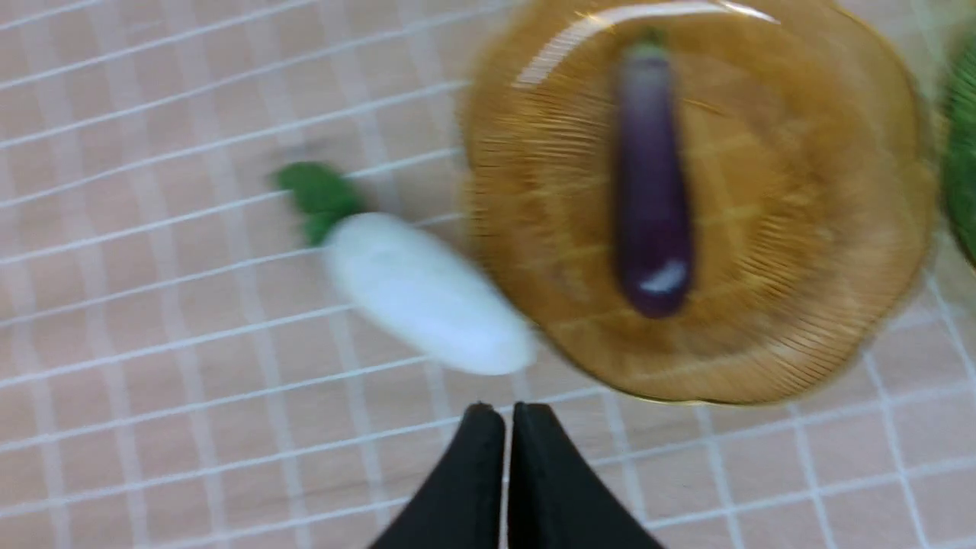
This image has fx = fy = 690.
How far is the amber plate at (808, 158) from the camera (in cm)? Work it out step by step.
Physical size ≈ 23.4 cm
Edges: (467, 202), (935, 202)
Size in the image = 935 - 467 = 468 px
Depth = focal length × physical size / size in the image = 690 × 23.4 / 468 = 34.5 cm
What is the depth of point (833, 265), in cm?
35.5
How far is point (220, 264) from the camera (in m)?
0.41
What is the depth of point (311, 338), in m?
0.40
